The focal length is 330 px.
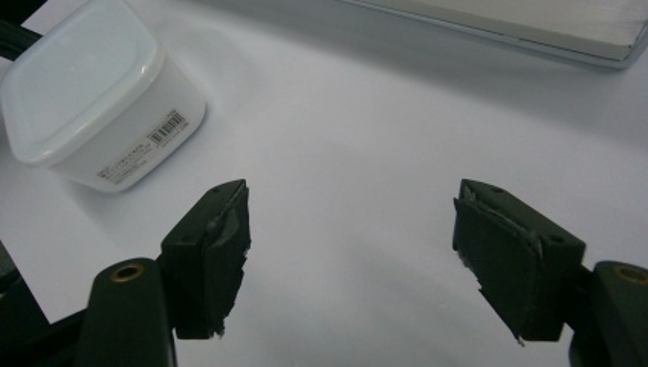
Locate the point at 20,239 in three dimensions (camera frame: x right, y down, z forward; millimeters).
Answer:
(-240, 45, 262)

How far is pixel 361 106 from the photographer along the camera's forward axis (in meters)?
0.218

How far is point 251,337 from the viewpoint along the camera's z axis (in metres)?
0.178

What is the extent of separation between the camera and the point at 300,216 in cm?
19.9

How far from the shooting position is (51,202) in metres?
0.269

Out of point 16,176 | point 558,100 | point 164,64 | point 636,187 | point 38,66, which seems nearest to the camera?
point 636,187

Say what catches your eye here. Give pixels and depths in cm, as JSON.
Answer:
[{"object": "container", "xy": [84, 92], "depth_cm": 20.5}]

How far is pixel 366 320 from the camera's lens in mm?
165

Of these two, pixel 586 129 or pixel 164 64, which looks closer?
pixel 586 129

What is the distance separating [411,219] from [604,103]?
0.382 ft

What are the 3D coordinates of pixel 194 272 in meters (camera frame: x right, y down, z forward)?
(-0.027, 0.019, 0.069)

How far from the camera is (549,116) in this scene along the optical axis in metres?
0.178

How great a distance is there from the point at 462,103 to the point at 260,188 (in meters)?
0.134

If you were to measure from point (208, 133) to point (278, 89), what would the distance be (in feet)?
0.204

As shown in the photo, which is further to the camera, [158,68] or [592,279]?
[158,68]

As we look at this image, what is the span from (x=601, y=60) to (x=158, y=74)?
0.249 metres

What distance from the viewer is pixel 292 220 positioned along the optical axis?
199mm

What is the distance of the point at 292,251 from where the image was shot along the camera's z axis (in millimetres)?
191
